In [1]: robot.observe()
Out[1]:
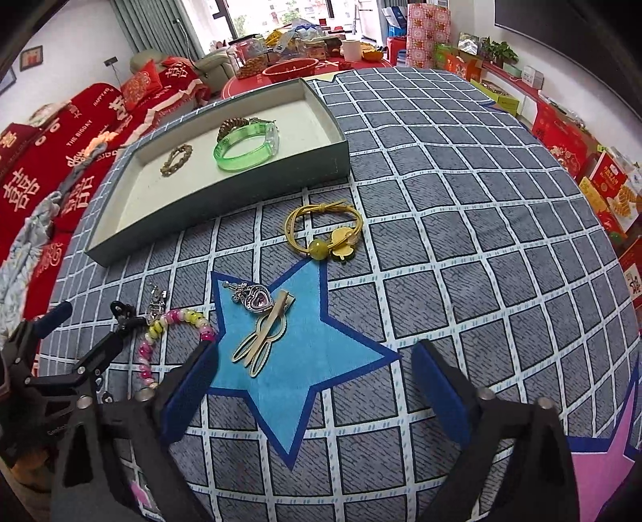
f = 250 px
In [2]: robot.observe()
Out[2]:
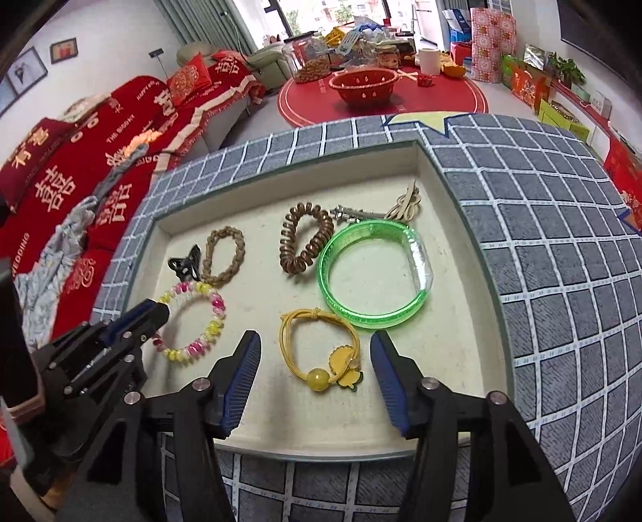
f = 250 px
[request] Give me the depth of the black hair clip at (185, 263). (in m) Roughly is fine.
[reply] 0.20
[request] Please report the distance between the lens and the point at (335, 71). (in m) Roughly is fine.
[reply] 0.76
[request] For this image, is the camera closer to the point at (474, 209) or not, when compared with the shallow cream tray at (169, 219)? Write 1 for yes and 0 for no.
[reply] 1
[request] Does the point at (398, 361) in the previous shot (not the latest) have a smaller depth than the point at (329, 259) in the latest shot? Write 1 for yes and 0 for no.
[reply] 1
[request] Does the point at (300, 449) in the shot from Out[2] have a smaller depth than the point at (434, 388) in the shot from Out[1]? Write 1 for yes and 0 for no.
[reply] 0
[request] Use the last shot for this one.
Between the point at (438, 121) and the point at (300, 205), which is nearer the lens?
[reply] point at (300, 205)
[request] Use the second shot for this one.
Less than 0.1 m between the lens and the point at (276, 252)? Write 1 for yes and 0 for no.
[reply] 0
